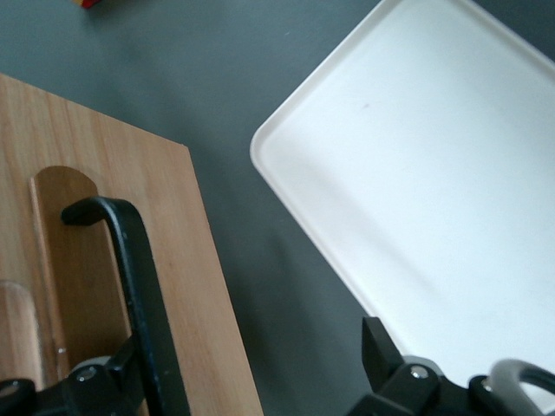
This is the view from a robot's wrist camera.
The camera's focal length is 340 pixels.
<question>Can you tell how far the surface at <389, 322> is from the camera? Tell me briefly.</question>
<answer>About 33.3 cm.</answer>
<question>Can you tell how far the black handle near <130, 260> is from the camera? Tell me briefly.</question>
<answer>About 12.5 cm.</answer>
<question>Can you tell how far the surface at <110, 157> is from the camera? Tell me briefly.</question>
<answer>About 19.9 cm.</answer>
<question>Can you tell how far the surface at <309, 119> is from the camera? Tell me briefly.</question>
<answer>About 37.7 cm.</answer>
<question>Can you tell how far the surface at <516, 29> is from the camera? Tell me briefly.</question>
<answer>About 30.1 cm.</answer>
